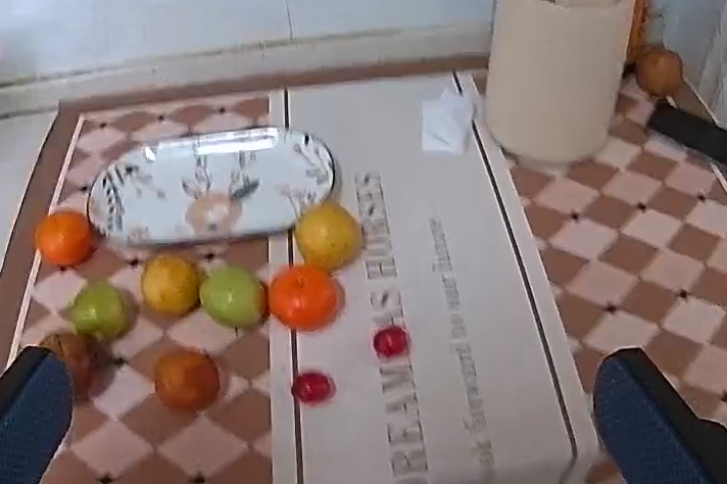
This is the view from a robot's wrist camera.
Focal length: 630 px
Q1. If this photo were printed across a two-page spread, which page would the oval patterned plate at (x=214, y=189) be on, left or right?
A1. left

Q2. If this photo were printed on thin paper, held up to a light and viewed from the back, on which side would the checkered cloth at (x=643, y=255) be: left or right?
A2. left

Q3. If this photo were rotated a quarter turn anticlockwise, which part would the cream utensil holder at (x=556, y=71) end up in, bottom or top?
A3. top

